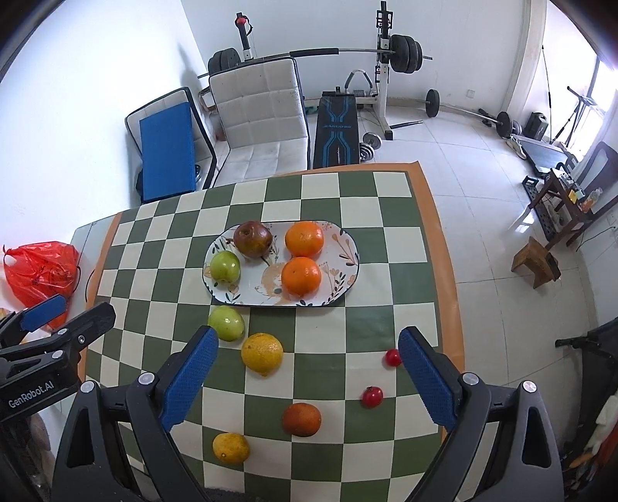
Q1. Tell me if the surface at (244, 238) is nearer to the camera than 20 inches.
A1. Yep

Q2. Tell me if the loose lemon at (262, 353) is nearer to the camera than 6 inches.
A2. Nope

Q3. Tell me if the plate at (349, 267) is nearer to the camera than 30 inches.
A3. Yep

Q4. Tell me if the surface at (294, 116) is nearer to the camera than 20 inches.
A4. Nope

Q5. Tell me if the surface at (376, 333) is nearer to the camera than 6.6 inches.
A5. Nope

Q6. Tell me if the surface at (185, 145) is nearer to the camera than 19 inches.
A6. Nope

